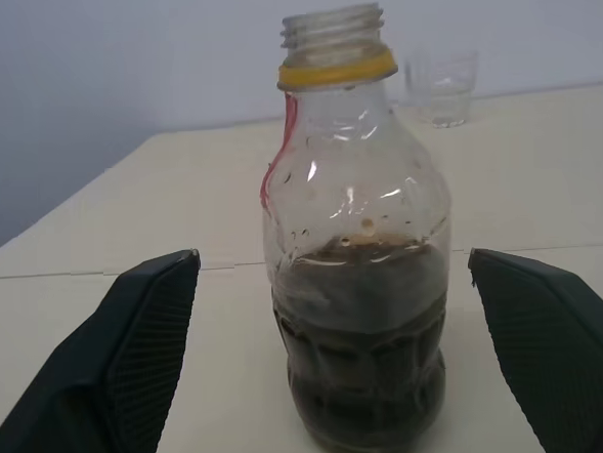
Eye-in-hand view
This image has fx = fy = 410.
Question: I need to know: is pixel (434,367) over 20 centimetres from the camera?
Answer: no

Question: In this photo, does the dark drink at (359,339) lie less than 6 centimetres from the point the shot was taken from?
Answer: no

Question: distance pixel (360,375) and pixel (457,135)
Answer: 37.5 centimetres

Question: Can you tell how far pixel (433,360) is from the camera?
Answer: 14.9 centimetres

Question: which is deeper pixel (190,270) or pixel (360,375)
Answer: pixel (360,375)

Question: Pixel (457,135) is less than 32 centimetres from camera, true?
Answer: no

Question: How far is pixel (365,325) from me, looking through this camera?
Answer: 12.8 centimetres

